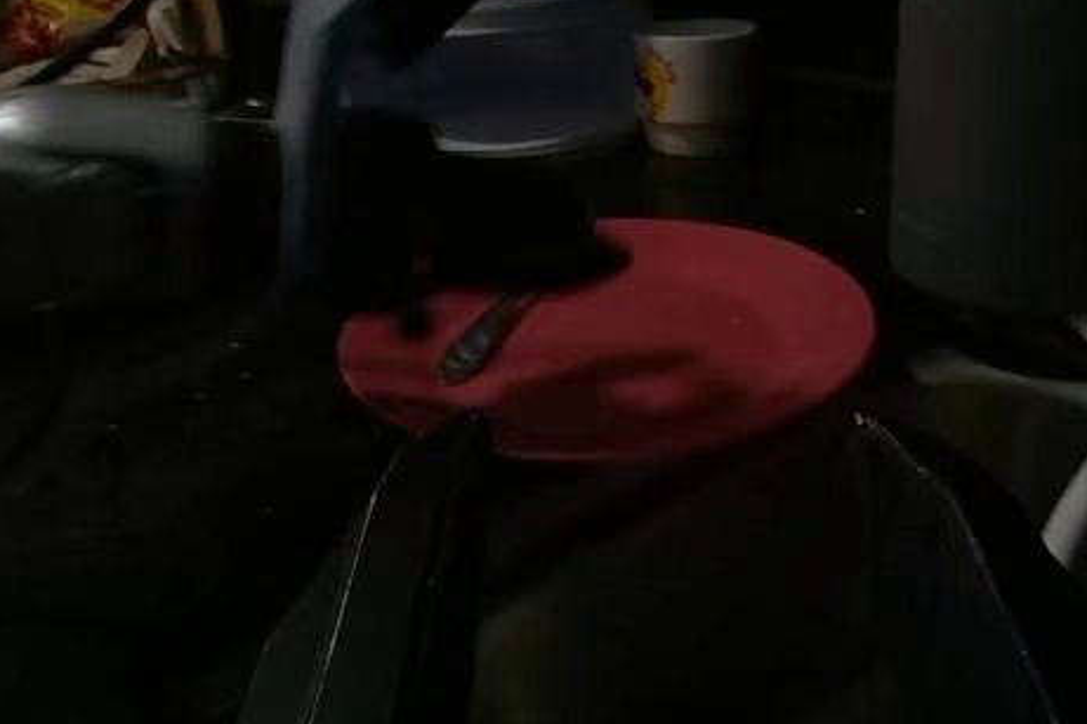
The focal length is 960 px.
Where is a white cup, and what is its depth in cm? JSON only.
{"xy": [699, 83], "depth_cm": 62.4}
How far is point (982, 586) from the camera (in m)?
0.08
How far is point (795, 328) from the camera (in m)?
0.40
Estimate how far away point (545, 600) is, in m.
0.33
